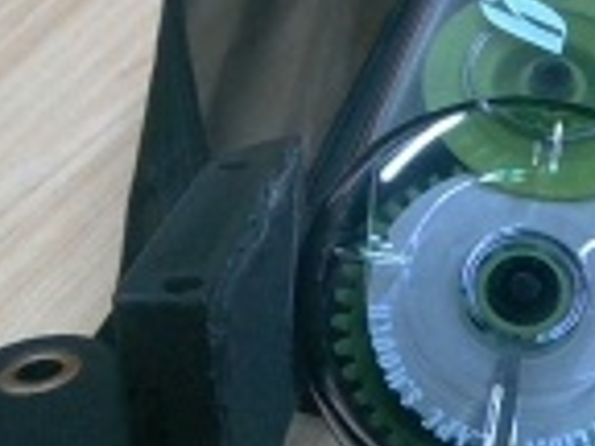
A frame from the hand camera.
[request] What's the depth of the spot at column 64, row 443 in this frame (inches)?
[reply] 2.6 in.
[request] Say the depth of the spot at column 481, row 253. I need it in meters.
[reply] 0.093 m.
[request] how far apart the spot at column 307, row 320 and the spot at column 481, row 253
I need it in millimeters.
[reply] 20 mm.
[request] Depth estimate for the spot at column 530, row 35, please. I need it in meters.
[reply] 0.101 m.
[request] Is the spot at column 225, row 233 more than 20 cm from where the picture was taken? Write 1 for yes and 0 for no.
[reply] 0
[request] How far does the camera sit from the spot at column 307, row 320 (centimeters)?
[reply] 9.6 cm.
